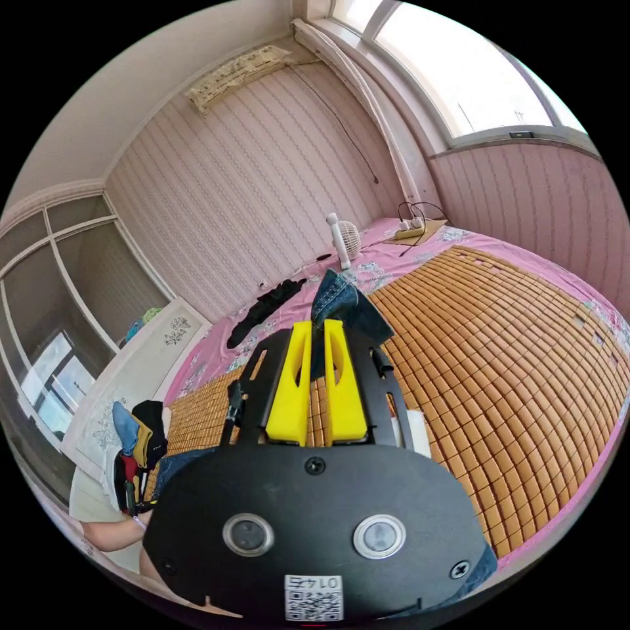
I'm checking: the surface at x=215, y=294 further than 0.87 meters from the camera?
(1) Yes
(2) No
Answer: 1
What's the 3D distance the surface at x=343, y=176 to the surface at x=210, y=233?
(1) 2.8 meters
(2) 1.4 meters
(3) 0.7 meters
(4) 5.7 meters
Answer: 2
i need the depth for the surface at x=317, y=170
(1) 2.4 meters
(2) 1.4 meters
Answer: 2
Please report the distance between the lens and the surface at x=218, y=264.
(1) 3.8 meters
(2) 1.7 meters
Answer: 2
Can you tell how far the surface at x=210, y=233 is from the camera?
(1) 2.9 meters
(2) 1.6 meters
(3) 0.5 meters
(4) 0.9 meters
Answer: 2
